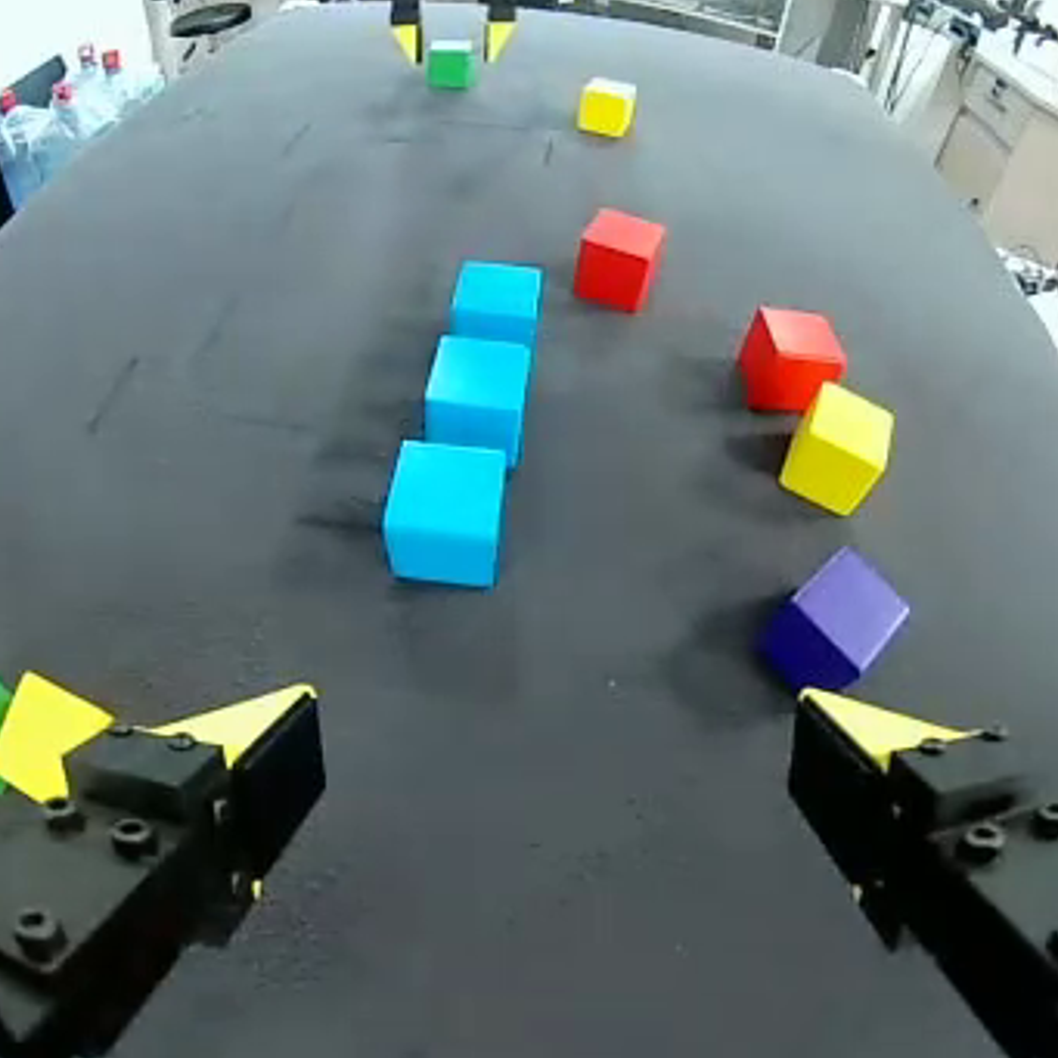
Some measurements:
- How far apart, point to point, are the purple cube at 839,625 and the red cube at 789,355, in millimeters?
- 108 millimeters
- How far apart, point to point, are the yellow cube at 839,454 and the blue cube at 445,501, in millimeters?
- 131 millimeters
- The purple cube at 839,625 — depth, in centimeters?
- 16 centimeters
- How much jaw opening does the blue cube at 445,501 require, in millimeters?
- 32 millimeters
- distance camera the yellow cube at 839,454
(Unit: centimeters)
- 21 centimeters
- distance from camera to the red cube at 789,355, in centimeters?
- 23 centimeters
